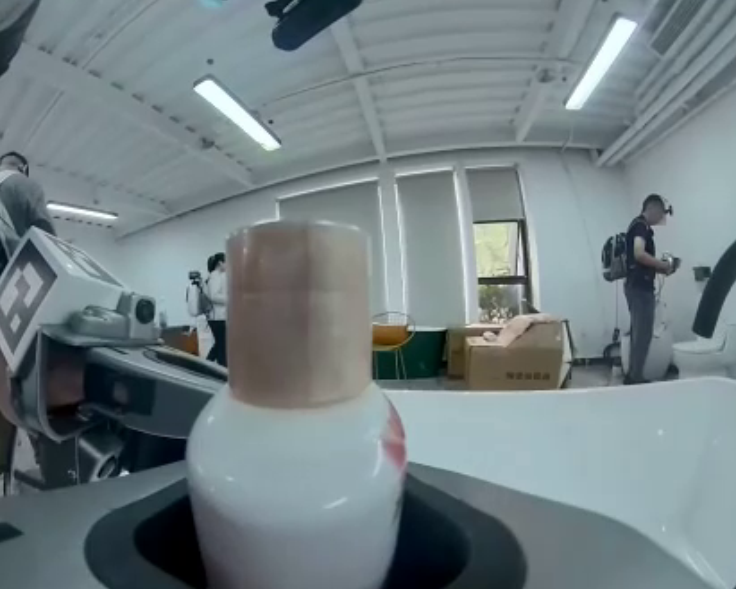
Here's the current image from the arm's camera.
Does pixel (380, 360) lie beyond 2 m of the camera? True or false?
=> True.
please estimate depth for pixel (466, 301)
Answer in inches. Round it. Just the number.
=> 152
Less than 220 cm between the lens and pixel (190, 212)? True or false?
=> False.
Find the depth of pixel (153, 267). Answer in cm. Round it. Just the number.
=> 484
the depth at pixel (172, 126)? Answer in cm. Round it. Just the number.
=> 246
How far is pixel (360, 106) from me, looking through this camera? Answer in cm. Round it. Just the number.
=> 305
